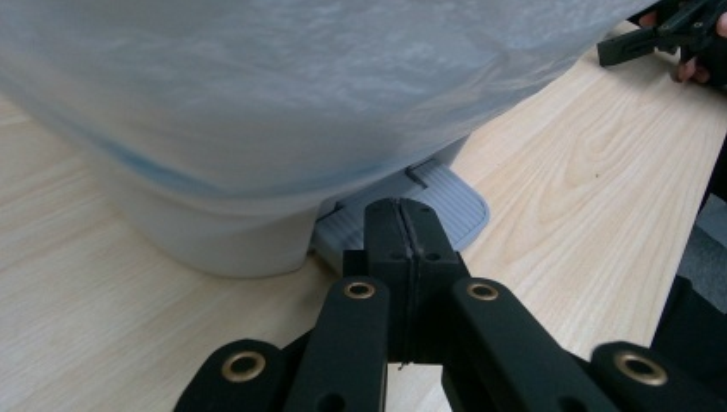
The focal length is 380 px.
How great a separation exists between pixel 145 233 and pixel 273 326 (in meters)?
0.06

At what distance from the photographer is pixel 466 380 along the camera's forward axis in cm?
6.7

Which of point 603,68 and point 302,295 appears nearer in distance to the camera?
point 302,295

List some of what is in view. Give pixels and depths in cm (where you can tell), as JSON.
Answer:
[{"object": "liner-wrapped bin", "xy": [300, 102]}, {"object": "pedal", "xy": [450, 200], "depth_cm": 15.6}]

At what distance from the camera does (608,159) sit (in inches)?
10.01

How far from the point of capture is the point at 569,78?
0.31 meters

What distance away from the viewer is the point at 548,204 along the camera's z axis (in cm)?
21.3

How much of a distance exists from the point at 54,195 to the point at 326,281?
0.382 feet

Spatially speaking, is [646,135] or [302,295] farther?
[646,135]

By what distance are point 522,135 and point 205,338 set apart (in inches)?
8.69

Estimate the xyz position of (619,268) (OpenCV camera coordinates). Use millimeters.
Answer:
(135, 33, 195)

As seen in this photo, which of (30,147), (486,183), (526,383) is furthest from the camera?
(486,183)

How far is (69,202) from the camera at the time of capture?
0.15 meters

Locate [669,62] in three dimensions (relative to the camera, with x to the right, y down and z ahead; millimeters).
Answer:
(318, -149, 385)

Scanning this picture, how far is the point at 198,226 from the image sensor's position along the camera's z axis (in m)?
0.11

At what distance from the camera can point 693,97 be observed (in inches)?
13.65

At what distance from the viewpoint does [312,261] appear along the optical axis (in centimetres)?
15.8

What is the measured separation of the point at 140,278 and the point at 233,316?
3.8 centimetres
